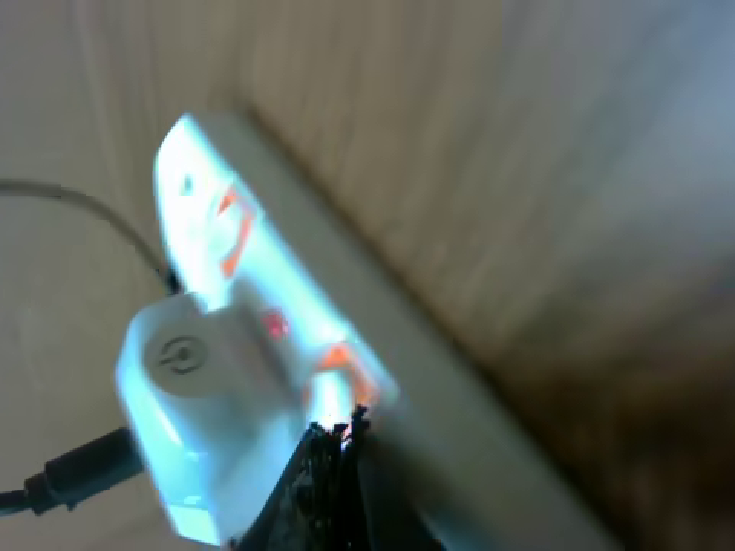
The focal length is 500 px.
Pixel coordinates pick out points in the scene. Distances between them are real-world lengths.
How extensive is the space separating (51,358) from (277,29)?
23.78 inches

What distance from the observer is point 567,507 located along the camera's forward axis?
0.086m

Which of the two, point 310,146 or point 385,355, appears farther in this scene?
point 310,146

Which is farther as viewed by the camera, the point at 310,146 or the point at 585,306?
the point at 310,146

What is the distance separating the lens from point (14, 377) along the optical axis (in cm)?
57.1

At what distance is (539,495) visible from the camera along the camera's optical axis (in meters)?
0.087

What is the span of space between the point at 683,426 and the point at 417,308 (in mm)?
55

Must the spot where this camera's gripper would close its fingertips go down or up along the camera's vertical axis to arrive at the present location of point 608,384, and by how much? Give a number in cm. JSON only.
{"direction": "up", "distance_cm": 1.7}

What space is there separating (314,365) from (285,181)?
0.051m

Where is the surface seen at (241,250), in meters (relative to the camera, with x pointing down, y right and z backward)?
(-0.007, -0.033, -0.127)

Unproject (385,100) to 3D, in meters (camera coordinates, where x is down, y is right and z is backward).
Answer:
(-0.035, 0.003, -0.099)

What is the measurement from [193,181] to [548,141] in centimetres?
10.4

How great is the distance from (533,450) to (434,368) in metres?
0.024

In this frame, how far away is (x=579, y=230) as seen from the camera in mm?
74

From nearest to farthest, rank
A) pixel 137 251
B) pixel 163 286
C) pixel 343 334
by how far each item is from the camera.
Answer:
pixel 343 334 < pixel 163 286 < pixel 137 251

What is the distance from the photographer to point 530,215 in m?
0.080

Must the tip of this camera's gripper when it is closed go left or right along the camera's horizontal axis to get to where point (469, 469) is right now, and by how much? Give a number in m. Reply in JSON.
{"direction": "right", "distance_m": 0.021}

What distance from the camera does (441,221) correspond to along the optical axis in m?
0.097

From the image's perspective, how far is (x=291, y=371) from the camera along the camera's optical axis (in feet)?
0.380

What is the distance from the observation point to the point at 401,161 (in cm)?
10.1

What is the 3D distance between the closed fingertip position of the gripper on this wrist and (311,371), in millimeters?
22

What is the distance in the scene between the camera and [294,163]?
0.138 m

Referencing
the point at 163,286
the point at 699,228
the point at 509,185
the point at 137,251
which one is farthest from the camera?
the point at 137,251

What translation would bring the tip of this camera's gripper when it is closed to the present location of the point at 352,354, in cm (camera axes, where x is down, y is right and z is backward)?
(-1.8, 0.0, -0.7)

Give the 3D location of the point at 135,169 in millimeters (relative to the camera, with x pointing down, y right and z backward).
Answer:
(-69, -150, -315)

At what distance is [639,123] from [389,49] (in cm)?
4.9

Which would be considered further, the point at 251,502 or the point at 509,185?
the point at 251,502
